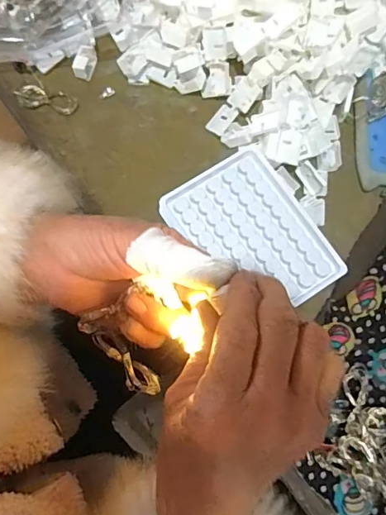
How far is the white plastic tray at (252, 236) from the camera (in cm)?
37.6
